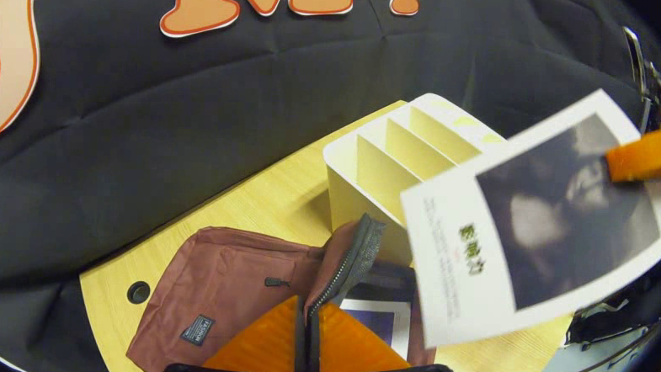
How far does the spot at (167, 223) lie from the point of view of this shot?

~49.2cm.

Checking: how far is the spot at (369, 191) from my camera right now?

~48.3cm.

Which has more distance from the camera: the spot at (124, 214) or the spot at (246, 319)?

The spot at (124, 214).

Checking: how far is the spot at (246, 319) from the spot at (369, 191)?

~31.6cm.

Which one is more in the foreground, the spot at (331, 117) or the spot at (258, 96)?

The spot at (258, 96).

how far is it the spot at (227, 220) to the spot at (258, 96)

~28.7cm.

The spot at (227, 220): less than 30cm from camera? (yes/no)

No.

